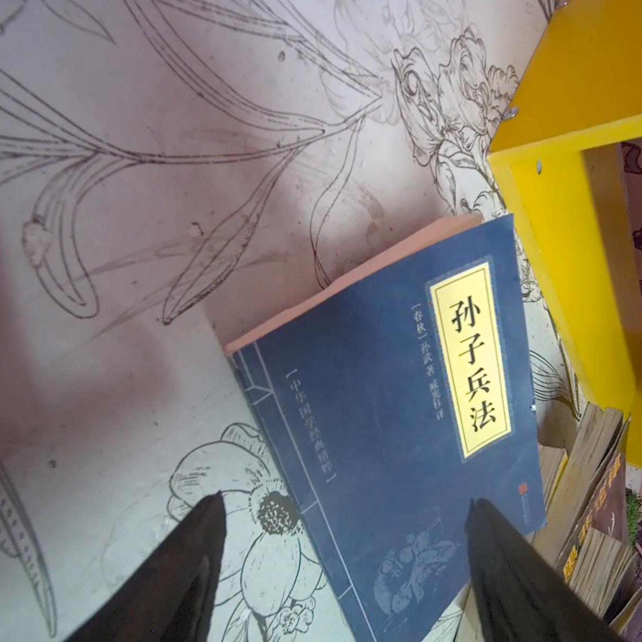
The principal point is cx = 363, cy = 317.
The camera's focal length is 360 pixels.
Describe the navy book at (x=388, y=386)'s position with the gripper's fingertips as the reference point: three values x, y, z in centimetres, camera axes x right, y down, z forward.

(1.9, -2.2, 5.9)

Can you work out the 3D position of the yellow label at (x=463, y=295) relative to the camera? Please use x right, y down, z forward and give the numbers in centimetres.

(5.3, -0.8, 16.1)

